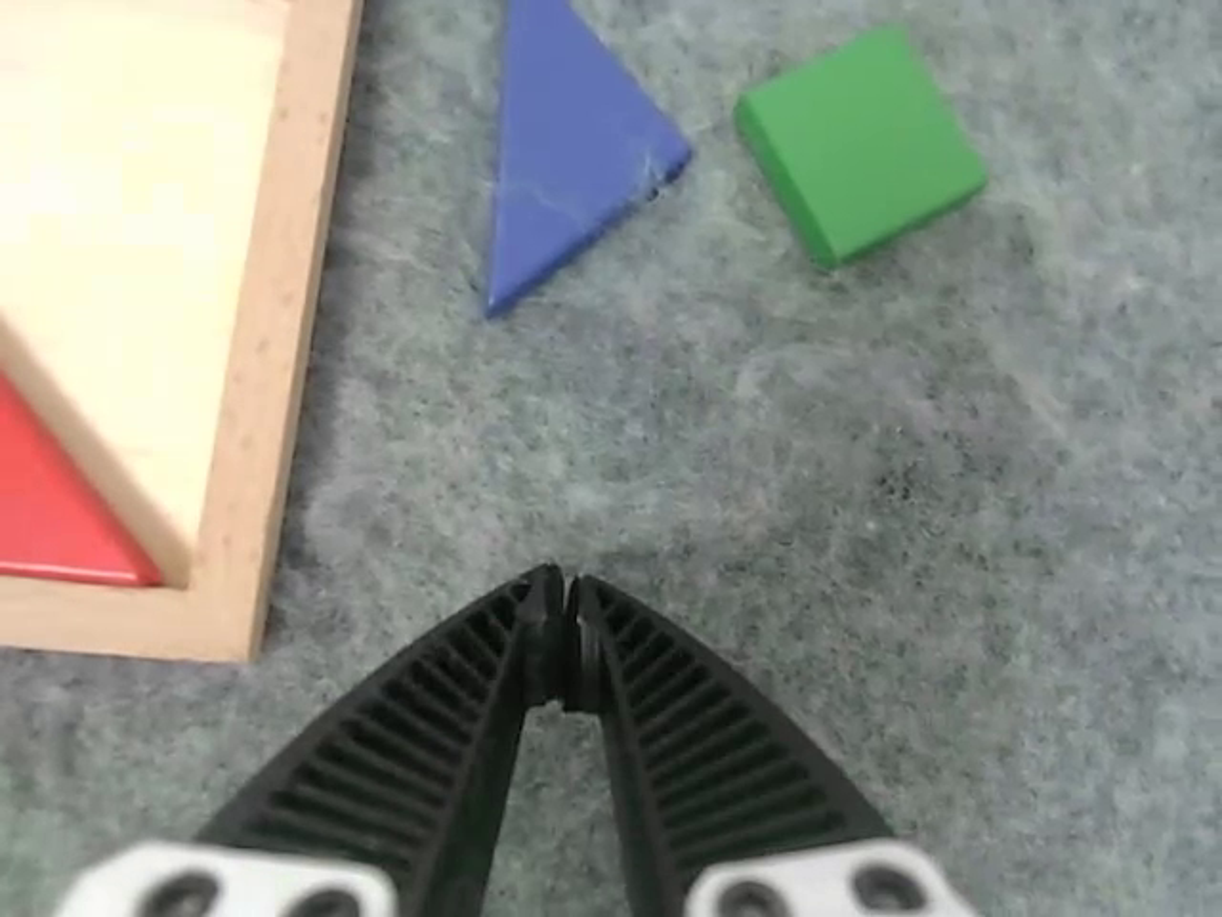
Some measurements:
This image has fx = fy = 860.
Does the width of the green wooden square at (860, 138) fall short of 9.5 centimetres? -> yes
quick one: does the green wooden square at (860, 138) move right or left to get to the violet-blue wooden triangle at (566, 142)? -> left
